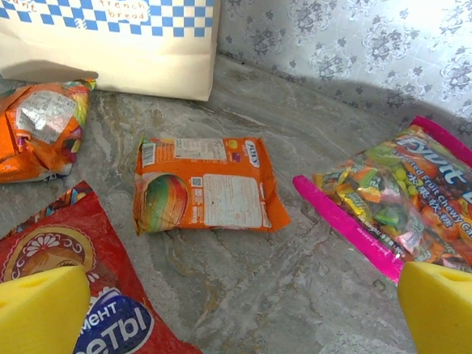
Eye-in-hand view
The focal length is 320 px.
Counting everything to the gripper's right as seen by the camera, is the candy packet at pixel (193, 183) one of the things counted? no
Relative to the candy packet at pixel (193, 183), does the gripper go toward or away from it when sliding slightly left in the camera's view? toward
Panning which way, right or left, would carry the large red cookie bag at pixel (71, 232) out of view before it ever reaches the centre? right
